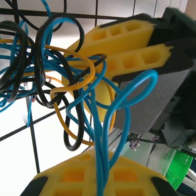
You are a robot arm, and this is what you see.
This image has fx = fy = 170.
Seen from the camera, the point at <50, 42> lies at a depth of 6.0 inches.
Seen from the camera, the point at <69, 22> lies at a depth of 6.5 inches.
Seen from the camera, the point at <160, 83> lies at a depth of 3.3 inches.
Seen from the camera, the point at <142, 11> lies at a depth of 11.4 inches.
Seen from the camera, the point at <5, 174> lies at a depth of 6.2 inches.
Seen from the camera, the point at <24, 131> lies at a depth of 6.3 inches.
